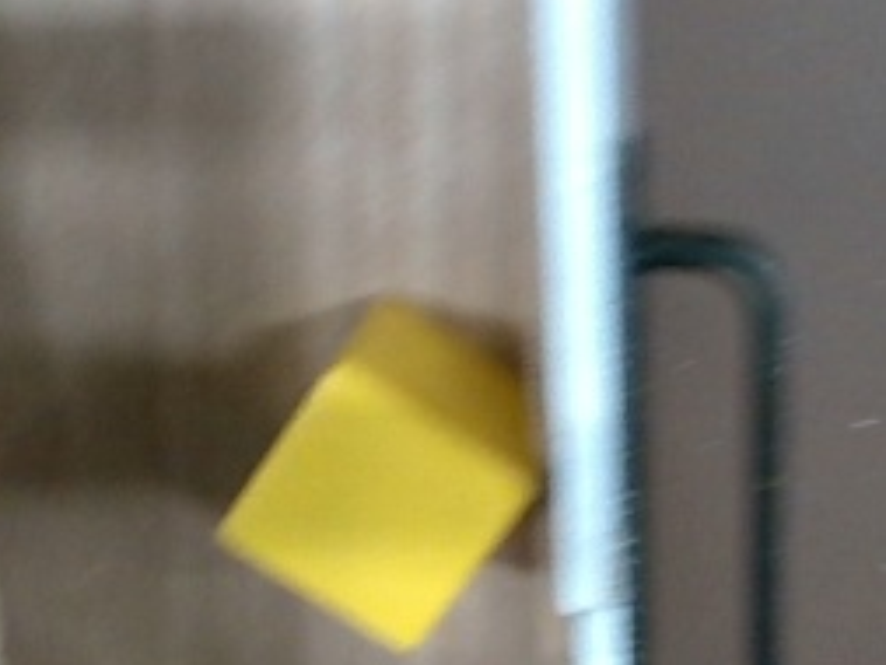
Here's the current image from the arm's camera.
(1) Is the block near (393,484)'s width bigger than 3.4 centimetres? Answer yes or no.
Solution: yes
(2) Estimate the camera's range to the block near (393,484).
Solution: 25.8 centimetres
